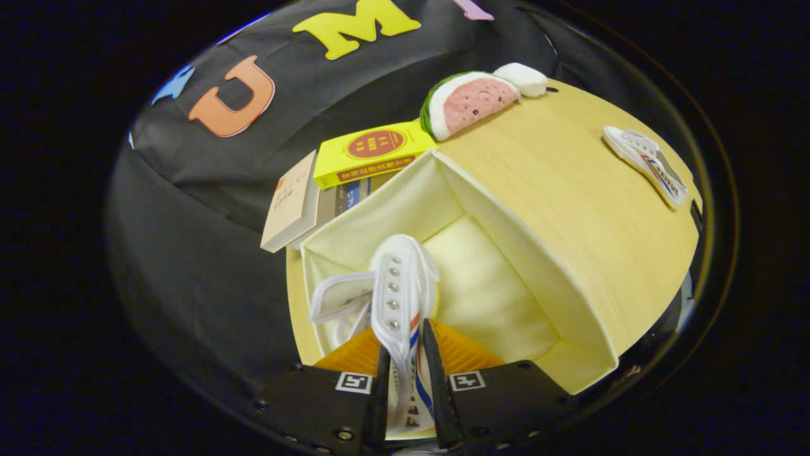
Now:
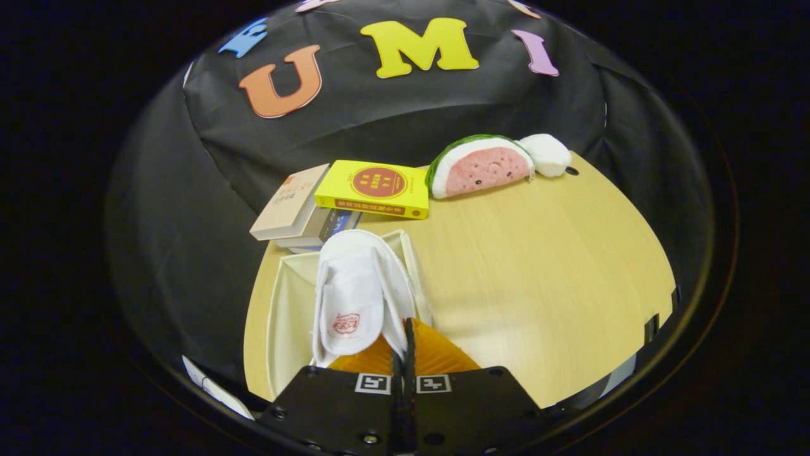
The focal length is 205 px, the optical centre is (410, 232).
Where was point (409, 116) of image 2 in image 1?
[375, 83]
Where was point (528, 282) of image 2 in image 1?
[575, 187]
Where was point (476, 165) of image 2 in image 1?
[466, 97]
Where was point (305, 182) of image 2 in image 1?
[298, 174]
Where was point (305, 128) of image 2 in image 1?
[276, 129]
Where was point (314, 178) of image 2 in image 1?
[307, 166]
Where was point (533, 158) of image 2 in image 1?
[513, 83]
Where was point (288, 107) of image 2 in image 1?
[250, 117]
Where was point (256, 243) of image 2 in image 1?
[273, 257]
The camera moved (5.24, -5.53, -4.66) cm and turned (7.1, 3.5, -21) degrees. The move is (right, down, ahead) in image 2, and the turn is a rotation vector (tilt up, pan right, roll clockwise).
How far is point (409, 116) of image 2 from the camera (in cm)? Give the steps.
In image 1: (375, 83)
Lens distortion: too large to triangulate
Estimated depth ≈ 59.4 cm
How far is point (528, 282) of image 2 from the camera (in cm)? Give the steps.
In image 1: (575, 187)
Lens distortion: too large to triangulate
Estimated depth ≈ 30.8 cm
